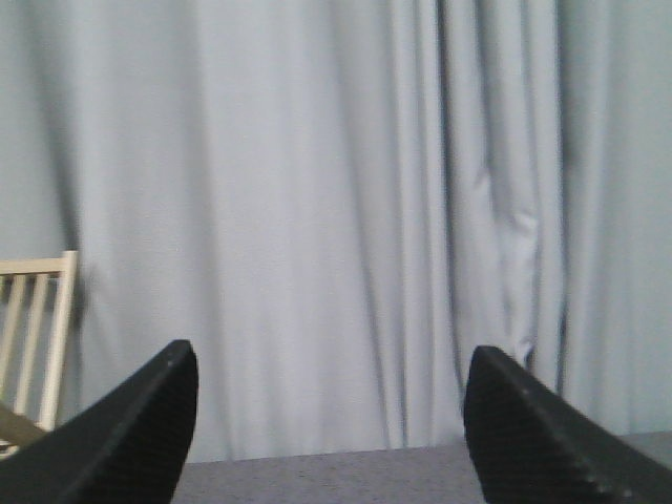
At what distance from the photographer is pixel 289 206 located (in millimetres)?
609

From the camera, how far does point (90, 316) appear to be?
59.3cm

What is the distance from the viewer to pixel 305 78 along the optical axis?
580mm

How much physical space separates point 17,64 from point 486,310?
59.1cm

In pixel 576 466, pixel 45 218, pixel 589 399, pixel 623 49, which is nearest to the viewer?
pixel 576 466

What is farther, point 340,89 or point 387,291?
point 387,291

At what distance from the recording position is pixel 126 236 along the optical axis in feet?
1.919

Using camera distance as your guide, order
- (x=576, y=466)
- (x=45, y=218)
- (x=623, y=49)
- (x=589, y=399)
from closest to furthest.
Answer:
(x=576, y=466)
(x=45, y=218)
(x=623, y=49)
(x=589, y=399)

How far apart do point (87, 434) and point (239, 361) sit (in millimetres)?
608

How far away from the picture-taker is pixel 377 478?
0.620m

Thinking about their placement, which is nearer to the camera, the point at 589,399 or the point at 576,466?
the point at 576,466

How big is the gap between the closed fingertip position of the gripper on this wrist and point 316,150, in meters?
0.492

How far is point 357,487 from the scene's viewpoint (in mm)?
603

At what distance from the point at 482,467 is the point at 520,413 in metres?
0.023

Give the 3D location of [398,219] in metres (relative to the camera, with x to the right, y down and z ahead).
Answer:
(0.075, -0.013, 0.626)

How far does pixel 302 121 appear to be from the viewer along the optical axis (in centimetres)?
58.7

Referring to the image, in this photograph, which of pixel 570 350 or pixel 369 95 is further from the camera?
pixel 570 350

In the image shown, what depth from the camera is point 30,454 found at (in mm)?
69

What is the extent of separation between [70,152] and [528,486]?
600 millimetres

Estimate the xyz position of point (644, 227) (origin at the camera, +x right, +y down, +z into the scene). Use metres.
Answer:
(0.417, -0.005, 0.709)

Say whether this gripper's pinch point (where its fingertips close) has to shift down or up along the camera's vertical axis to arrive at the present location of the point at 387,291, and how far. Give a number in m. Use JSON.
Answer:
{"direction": "down", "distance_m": 0.044}

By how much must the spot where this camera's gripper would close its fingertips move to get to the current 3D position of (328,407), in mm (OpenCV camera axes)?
(-10, 192, 542)

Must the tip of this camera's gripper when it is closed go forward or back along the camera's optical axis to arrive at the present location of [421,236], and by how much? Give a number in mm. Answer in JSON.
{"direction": "forward", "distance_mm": 501}

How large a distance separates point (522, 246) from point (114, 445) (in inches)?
24.14

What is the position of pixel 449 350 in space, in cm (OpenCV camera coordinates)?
(14.2, 15.0, 65.0)

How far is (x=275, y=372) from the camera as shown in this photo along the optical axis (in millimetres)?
662

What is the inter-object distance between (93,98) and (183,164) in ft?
0.369
